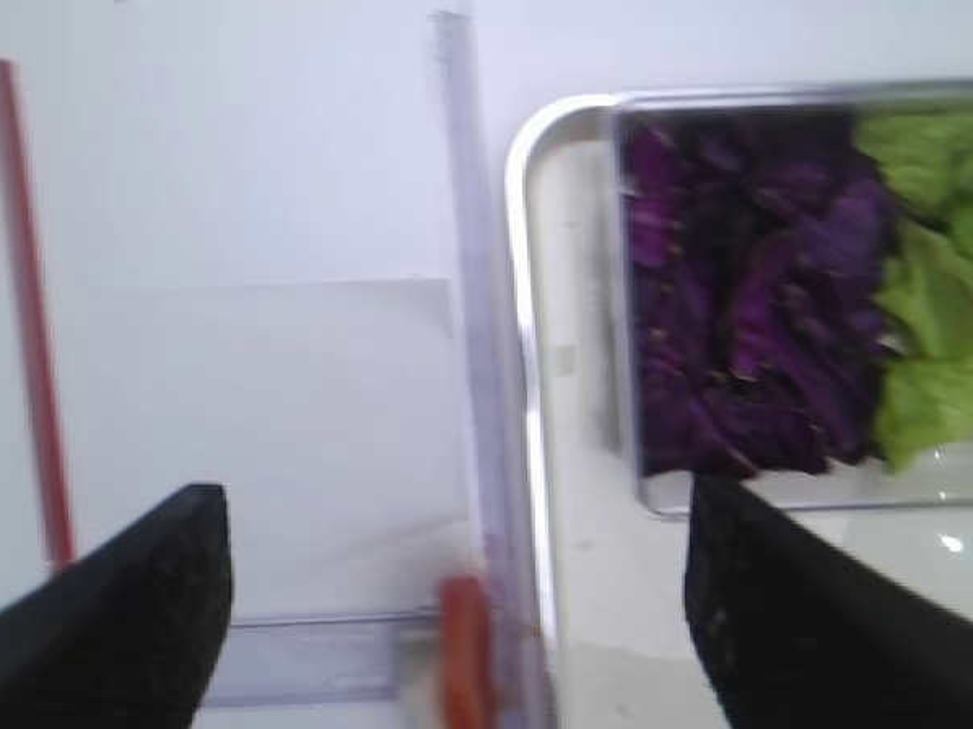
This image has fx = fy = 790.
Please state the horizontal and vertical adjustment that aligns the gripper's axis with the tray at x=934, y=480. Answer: right: 184 millimetres, then down: 87 millimetres
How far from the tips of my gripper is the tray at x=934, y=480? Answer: approximately 262 millimetres
